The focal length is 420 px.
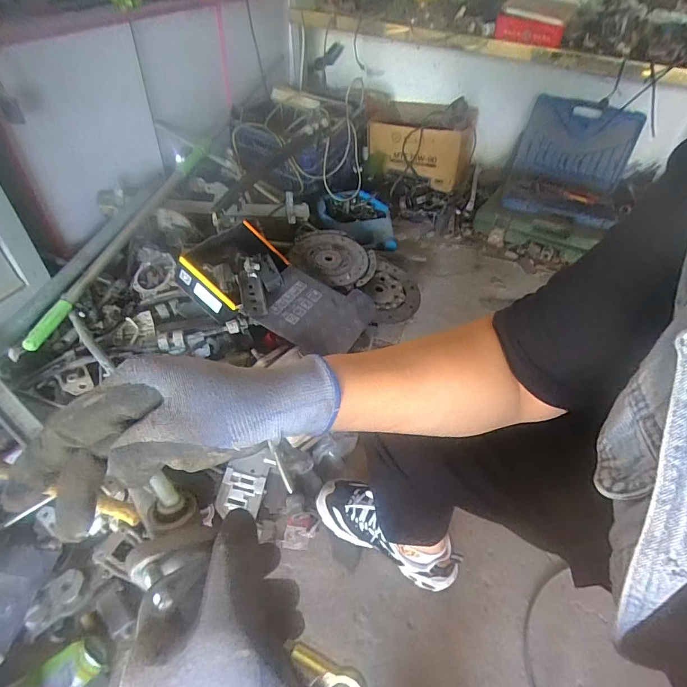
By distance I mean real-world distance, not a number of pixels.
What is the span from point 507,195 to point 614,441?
1.496 meters

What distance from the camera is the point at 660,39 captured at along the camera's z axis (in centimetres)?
118.1

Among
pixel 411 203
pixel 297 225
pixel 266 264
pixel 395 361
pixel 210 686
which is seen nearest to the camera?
pixel 210 686

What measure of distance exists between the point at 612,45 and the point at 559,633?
58.38 inches

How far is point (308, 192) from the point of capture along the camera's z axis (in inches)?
54.60

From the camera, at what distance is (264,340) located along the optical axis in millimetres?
952

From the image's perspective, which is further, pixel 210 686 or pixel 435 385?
pixel 435 385

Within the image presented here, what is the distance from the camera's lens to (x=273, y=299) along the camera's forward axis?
93.2cm

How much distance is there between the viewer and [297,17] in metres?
1.450

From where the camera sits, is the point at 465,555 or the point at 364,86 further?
the point at 364,86

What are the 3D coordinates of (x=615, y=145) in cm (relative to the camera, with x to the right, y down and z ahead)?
(95.0, -69.0, 146.8)

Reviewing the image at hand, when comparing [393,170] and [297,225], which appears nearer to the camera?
[297,225]

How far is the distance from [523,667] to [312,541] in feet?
1.255

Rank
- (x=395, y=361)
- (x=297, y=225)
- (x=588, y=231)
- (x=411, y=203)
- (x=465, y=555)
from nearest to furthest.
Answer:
(x=395, y=361)
(x=465, y=555)
(x=297, y=225)
(x=588, y=231)
(x=411, y=203)

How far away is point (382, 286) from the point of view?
1.117 metres

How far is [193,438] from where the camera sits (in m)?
0.209

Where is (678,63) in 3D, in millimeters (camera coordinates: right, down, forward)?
(924, -771, 1160)

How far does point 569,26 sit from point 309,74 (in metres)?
1.040

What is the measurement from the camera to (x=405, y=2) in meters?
1.445

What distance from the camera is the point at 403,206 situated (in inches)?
59.94

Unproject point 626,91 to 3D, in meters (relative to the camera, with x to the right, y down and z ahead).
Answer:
(0.815, -0.725, 1.213)

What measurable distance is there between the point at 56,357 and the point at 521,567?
990 millimetres

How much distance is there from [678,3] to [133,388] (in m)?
1.741
